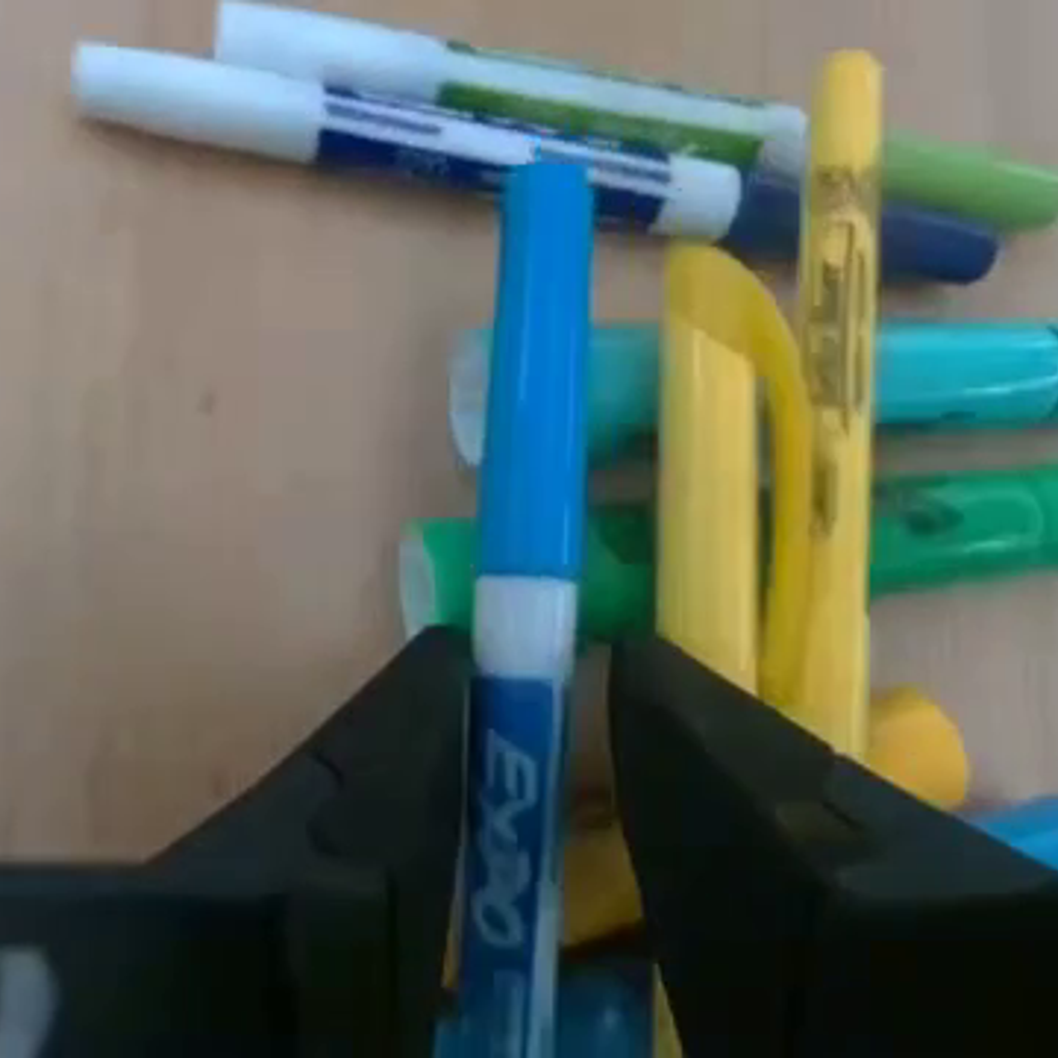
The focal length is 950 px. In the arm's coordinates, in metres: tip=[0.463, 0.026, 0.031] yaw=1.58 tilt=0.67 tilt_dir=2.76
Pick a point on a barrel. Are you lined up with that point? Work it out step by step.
Barrel: at (506, 771)
Spot straight below the gripper: (535, 693)
Offset right in the image ≈ -0.007 m
Offset up in the image ≈ -0.009 m
Image right, in the arm's axes = (cos(yaw), sin(yaw)) = (cos(1.58), sin(1.58)) = (-0.009, 1.000)
Image up, in the arm's axes = (-sin(yaw), cos(yaw)) = (-1.000, -0.009)
Move = offset right * image right + offset up * image up = -0.007 * (-0.009, 1.000) + (-0.009) * (-1.000, -0.009) = (0.009, -0.007) m
New position = tip + move = (0.463, 0.026) + (0.009, -0.007) = (0.472, 0.019) m
Length of the move = sqrt(0.009^2 + (-0.007)^2) = 0.011 m
Lined up (within 0.02 m)? 0.011 < 0.02, so yes
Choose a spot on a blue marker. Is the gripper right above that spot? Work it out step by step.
Blue marker: at (536, 383)
Spot straight below the gripper: (535, 693)
Offset right in the image ≈ -0.005 m
Offset up in the image ≈ 0.033 m
Image right, in the arm's axes = (cos(yaw), sin(yaw)) = (cos(1.58), sin(1.58)) = (-0.009, 1.000)
Image up, in the arm's axes = (-sin(yaw), cos(yaw)) = (-1.000, -0.009)
Move = offset right * image right + offset up * image up = -0.005 * (-0.009, 1.000) + 0.033 * (-1.000, -0.009) = (-0.033, -0.005) m
New position = tip + move = (0.463, 0.026) + (-0.033, -0.005) = (0.430, 0.021) m
Length of the move = sqrt((-0.033)^2 + (-0.005)^2) = 0.033 m
Lined up (within 0.02 m)? 0.033 >= 0.02, so no
